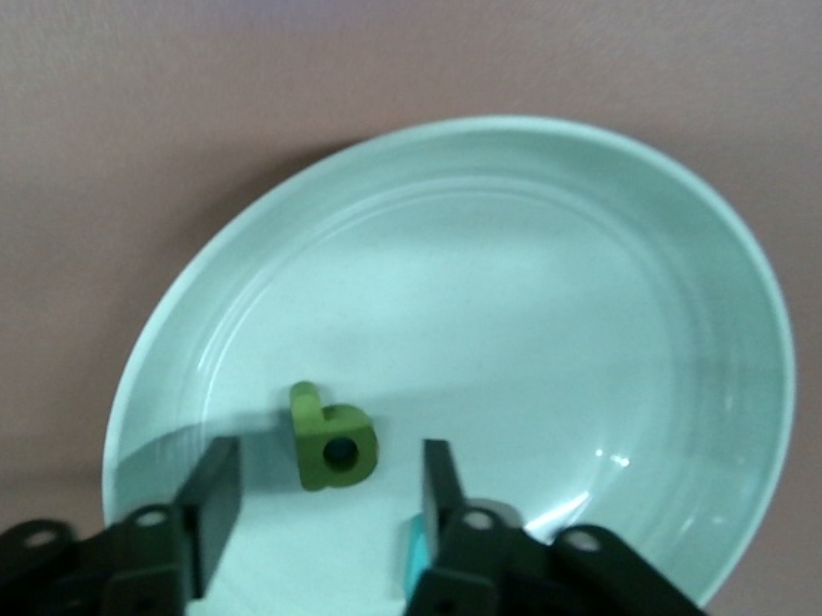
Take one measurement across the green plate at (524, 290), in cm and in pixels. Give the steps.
Real span: about 18.4 cm
Edges: (122, 380), (791, 351)
Span in pixels = sqrt((791 - 122)^2 + (380 - 351)^2) = 670 px
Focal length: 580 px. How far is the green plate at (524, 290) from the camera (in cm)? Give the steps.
Depth = focal length * real span / span in pixels = 580 * 18.4 / 670 = 15.9 cm
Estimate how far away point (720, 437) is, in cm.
18.4
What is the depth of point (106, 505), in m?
0.14
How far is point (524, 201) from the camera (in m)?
0.16
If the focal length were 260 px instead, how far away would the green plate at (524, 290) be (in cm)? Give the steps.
Depth = focal length * real span / span in pixels = 260 * 18.4 / 670 = 7.1 cm
